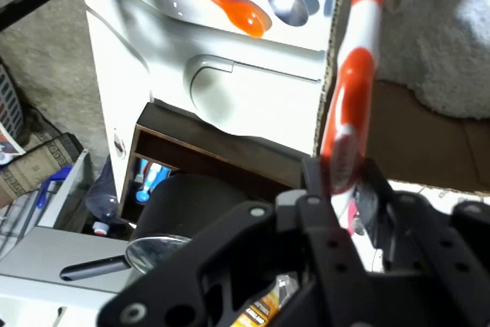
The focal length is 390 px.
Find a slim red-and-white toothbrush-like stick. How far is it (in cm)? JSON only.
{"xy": [355, 85], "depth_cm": 14.4}
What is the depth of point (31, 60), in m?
1.838
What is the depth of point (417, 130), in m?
0.330
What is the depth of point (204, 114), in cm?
59.5
